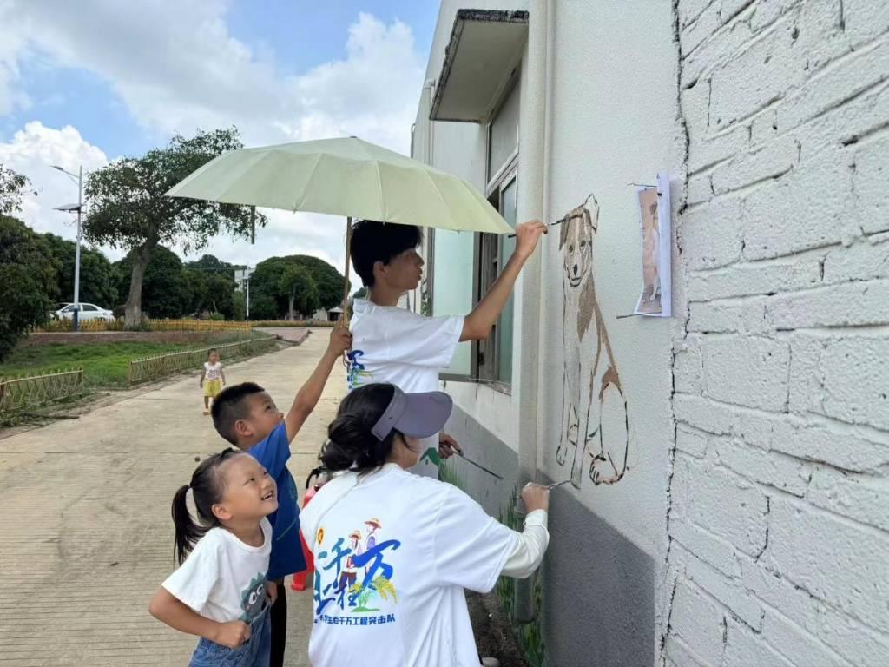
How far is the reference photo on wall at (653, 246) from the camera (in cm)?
177.4
